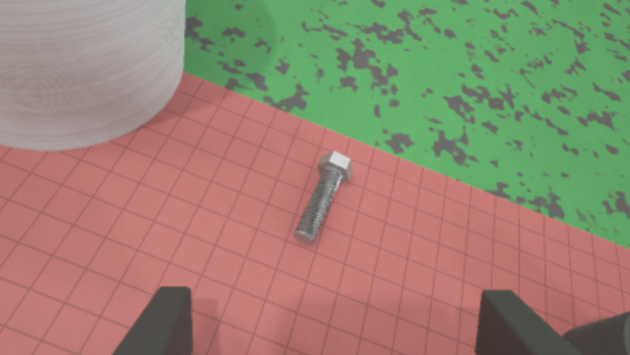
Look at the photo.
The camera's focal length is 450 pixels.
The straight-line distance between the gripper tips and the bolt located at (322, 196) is 4.0 cm.
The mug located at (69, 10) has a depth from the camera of 9.0 cm.
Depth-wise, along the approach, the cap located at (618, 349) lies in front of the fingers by 0.8 cm.
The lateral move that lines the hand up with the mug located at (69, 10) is 5.4 cm left.
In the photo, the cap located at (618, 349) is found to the right of the gripper.
